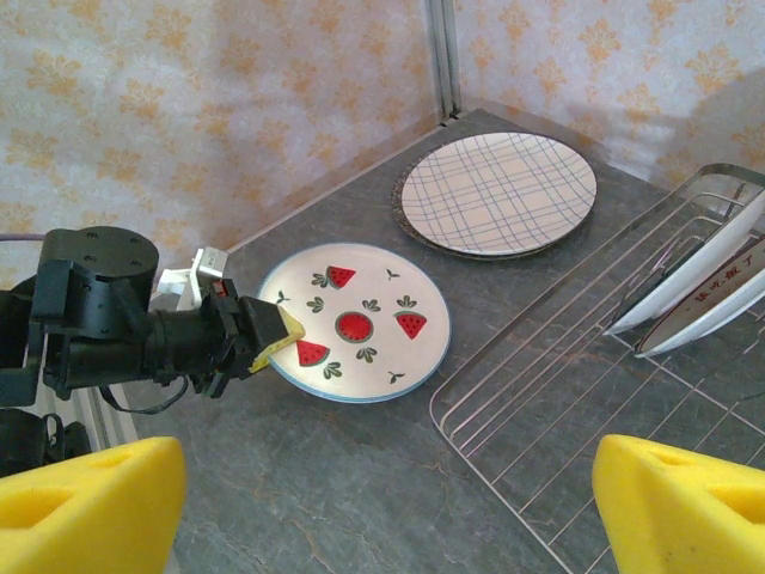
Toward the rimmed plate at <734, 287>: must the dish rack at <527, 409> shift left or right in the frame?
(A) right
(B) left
(A)
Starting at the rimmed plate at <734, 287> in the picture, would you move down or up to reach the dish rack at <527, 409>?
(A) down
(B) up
(A)
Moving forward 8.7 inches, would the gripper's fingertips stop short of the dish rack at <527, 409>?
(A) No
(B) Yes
(B)
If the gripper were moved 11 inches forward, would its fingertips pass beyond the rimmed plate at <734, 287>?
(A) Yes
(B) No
(A)
